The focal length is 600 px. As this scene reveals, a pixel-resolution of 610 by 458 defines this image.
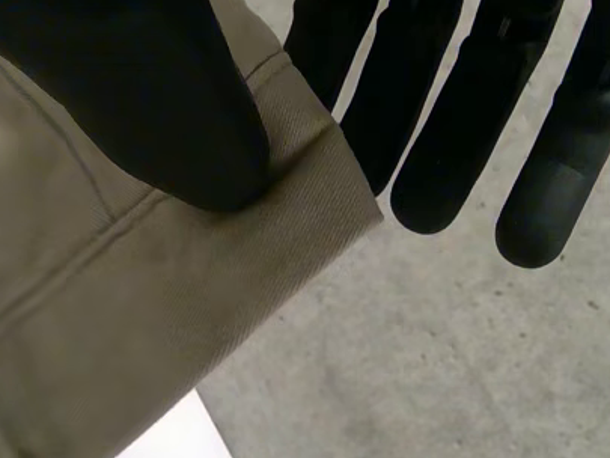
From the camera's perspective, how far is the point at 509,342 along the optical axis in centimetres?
61.6

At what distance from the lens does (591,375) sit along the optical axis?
0.587 m

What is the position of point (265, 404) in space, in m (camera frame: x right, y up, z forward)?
(-0.045, -0.208, 0.701)

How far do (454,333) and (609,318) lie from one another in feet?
0.525

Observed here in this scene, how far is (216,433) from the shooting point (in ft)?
2.327

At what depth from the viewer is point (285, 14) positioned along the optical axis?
71.9 cm

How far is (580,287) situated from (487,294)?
9.6 centimetres

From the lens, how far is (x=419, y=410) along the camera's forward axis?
2.107ft

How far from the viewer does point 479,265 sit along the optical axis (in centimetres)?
63.0

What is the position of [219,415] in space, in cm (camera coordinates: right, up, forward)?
(-10.2, -22.5, 71.9)

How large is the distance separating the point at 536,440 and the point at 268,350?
31.4 cm

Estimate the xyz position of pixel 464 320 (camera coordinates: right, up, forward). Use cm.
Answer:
(17.4, -9.9, 63.2)

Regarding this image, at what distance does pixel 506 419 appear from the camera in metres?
0.612

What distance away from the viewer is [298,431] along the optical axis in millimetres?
686

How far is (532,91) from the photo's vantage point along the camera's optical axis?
2.040 feet

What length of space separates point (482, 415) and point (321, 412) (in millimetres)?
182

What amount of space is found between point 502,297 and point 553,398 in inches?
4.62

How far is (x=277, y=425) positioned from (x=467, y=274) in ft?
0.927
